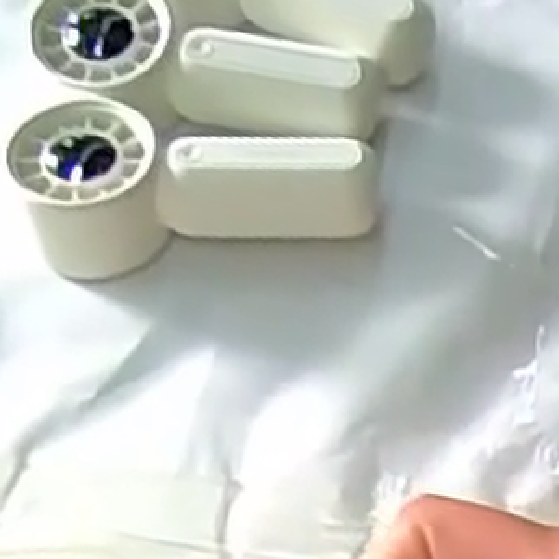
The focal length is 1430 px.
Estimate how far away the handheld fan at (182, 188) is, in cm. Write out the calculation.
Endpoints: (24, 206), (371, 148)
Real span ≈ 11.0 cm
Span in the image = √((371 - 24)² + (206 - 148)²) = 352 px
Depth = focal length × real span / span in the image = 1430 × 11.0 / 352 = 44.7 cm
